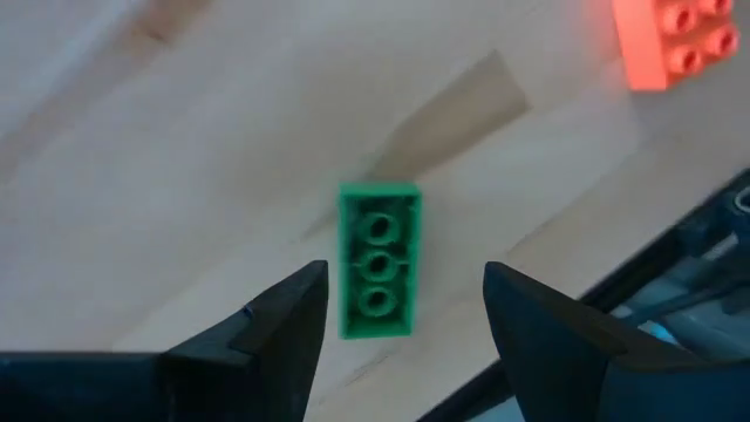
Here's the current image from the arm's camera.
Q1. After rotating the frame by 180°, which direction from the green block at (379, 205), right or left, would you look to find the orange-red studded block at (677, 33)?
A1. left

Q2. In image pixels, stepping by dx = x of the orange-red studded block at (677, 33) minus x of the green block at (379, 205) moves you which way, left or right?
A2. right

